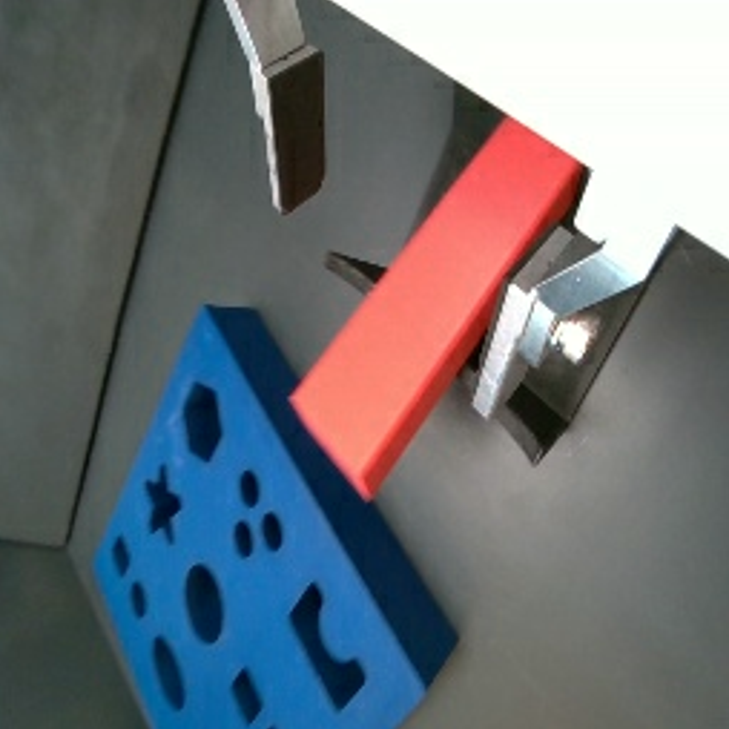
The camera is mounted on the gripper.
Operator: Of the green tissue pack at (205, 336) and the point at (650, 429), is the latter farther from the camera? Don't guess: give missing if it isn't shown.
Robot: missing
Operator: In this picture, how far from the camera is the point at (265, 380)? Give it in m.
Robot: 0.303 metres
Operator: Find the board. Give the pixel, then the depth in m. Don't guess: give missing if it isn't shown.
Robot: (251, 543), 0.306 metres
Operator: Work out whether the point at (73, 136) or the point at (500, 342) is the more distant one.
Robot: The point at (73, 136)
